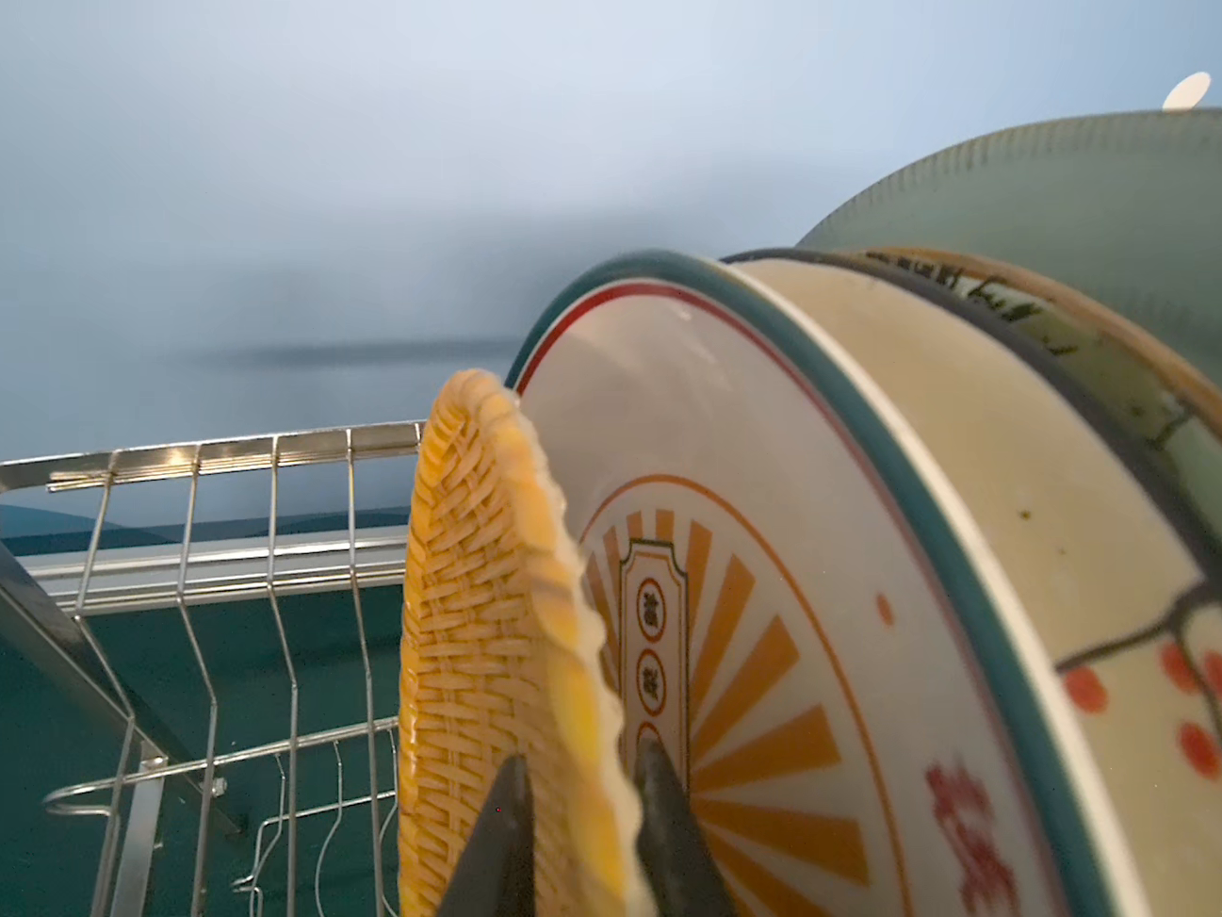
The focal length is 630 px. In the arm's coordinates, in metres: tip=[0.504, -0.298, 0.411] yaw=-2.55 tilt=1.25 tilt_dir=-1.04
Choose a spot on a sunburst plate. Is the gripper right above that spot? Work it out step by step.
Sunburst plate: at (764, 620)
Going straight down, the gripper lands at: (573, 780)
Gap right in the picture ≈ 0.024 m
Gap up in the picture ≈ 0.014 m
Picture right, in the arm's axes = (cos(yaw), sin(yaw)) = (cos(-2.55), sin(-2.55)) = (-0.830, -0.558)
Picture up, in the arm's axes = (-sin(yaw), cos(yaw)) = (0.558, -0.830)
Move = gap right × picture right + gap up × picture up = 0.024 × (-0.830, -0.558) + 0.014 × (0.558, -0.830) = (-0.012, -0.025) m
Goal = tip + move = (0.504, -0.298) + (-0.012, -0.025) = (0.492, -0.323) m
Length of the move = √((-0.012)² + (-0.025)²) = 0.028 m
Lined up (within 0.02 m)? 0.028 ≥ 0.02, so no
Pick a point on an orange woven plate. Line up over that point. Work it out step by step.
Orange woven plate: at (480, 630)
Going straight down, the gripper lands at: (573, 780)
Gap right in the picture ≈ -0.016 m
Gap up in the picture ≈ 0.036 m
Picture right, in the arm's axes = (cos(yaw), sin(yaw)) = (cos(-2.55), sin(-2.55)) = (-0.830, -0.558)
Picture up, in the arm's axes = (-sin(yaw), cos(yaw)) = (0.558, -0.830)
Move = gap right × picture right + gap up × picture up = -0.016 × (-0.830, -0.558) + 0.036 × (0.558, -0.830) = (0.033, -0.021) m
Goal = tip + move = (0.504, -0.298) + (0.033, -0.021) = (0.537, -0.319) m
Length of the move = √(0.033² + (-0.021)²) = 0.039 m
Already lined up (within 0.02 m)? 0.039 ≥ 0.02, so no
